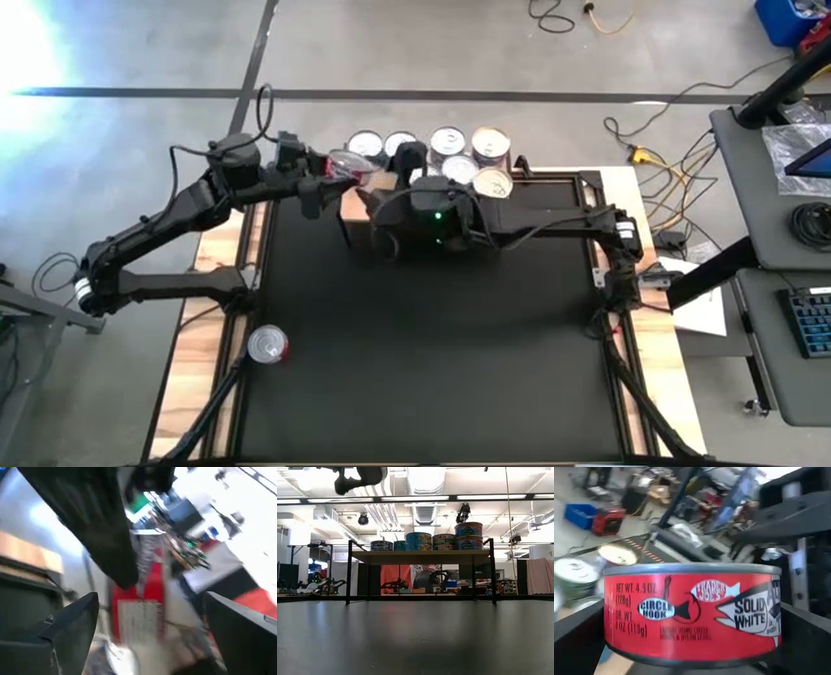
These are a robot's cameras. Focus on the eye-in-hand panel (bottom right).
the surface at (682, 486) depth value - 1.01 meters
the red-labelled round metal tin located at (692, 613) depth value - 0.07 meters
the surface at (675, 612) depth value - 0.07 meters
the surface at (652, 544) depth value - 1.15 meters
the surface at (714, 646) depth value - 0.07 meters
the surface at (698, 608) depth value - 0.07 meters
